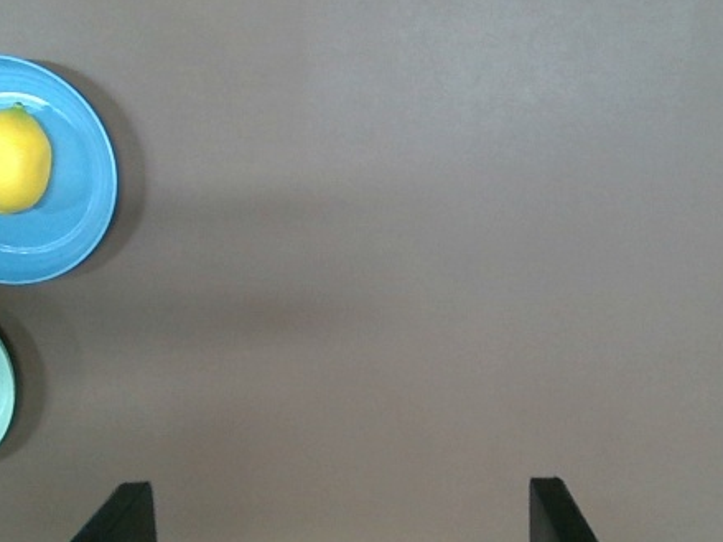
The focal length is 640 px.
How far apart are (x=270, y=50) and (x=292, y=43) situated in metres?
0.020

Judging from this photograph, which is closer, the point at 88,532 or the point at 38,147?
the point at 88,532

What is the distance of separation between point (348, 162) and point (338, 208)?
43mm

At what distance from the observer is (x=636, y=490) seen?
2.059 feet

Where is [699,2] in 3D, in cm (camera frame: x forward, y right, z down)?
(52.9, 29.1, -23.2)

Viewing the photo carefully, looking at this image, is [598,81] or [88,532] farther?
[598,81]

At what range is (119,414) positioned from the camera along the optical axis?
636mm

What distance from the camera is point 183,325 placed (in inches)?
24.16

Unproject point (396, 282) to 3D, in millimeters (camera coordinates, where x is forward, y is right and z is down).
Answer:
(595, 33, 10)

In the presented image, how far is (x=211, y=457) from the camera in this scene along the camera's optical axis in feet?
2.102

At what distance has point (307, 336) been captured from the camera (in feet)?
2.002

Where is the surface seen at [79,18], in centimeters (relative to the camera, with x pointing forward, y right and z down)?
(55.9, -24.6, -22.1)

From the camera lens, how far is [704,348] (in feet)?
1.950

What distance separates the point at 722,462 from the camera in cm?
61.8

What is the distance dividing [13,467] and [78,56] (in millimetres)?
408

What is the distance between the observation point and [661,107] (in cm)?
55.0

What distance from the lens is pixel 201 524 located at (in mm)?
657

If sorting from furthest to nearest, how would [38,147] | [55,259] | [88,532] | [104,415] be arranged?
[104,415], [55,259], [38,147], [88,532]

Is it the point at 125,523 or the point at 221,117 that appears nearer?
the point at 125,523

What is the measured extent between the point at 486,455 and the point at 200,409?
0.933 feet

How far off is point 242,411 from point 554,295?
12.54 inches

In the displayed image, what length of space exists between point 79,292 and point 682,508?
2.062ft

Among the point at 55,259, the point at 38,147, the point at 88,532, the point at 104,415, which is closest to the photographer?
the point at 88,532
